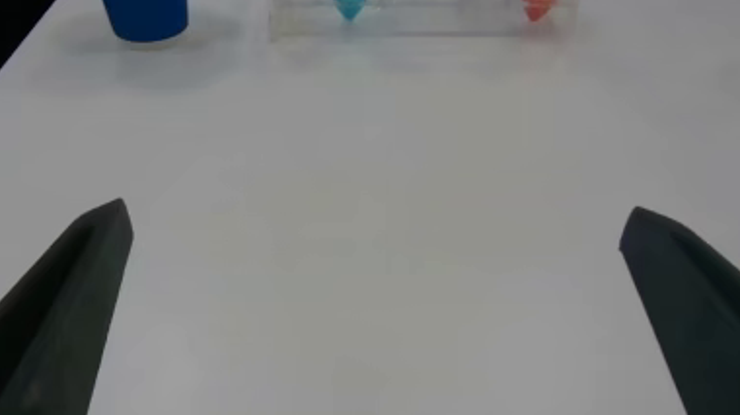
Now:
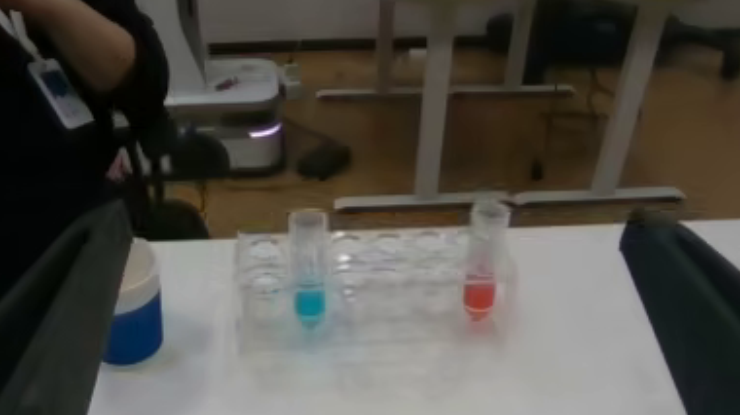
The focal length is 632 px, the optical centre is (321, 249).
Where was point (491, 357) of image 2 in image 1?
[550, 52]
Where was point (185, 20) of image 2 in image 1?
out of view
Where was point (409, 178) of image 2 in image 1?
hidden
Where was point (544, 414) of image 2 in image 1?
[609, 94]
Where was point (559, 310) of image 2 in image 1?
[629, 22]
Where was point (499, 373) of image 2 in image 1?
[559, 64]
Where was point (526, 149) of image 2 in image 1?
hidden
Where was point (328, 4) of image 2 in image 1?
out of view
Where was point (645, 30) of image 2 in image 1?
out of view
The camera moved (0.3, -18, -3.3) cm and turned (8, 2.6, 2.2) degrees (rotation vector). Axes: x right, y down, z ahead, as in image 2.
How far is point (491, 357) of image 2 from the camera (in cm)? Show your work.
Match in image 1: (550, 52)
Lens distortion: small
Corrected for the turn = (550, 52) rotated by (-8, -2.6, -2.2) degrees = (505, 140)
Disparity in y = 140 - 357 = -217 px
Pixels from centre = 140 - 249 = -109 px
Depth = (focal length * move down - pixels from centre * move ahead) / disparity = (632 * (-18) - (-109) * (-3.3)) / (-217) = (-11376 - 359.7) / (-217) = -11735.7 / (-217) = 54.1 cm
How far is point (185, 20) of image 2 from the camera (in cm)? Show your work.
Match in image 1: out of view, so can't triangulate
Depth by eye ~ 199.0 cm
